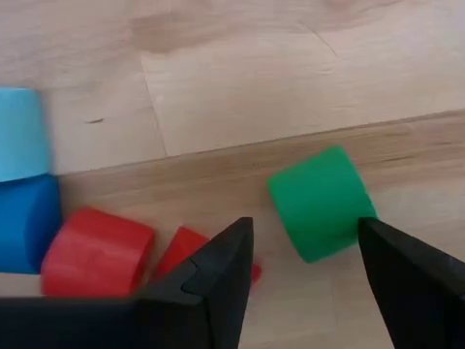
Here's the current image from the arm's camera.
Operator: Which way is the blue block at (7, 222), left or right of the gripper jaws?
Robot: It's left for the blue block at (7, 222).
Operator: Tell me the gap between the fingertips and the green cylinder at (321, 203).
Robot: The gap is 1.3 cm.
